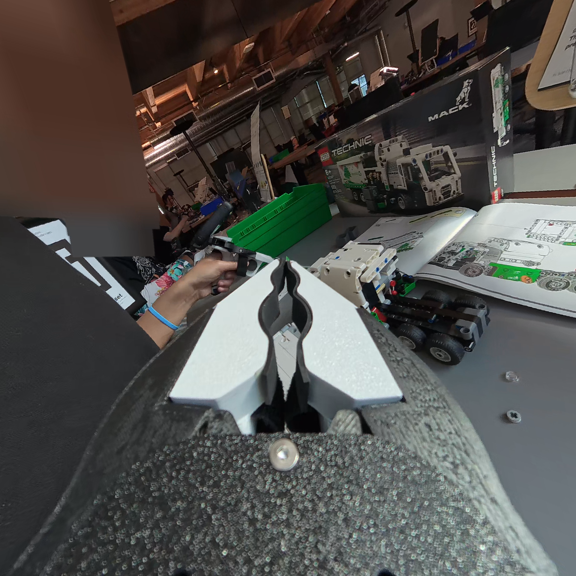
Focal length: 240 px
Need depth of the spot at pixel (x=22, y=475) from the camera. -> approximately 16.6 centimetres
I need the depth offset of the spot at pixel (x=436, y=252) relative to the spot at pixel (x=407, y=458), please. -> approximately 29.6 centimetres
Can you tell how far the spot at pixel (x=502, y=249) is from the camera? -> approximately 28.7 centimetres
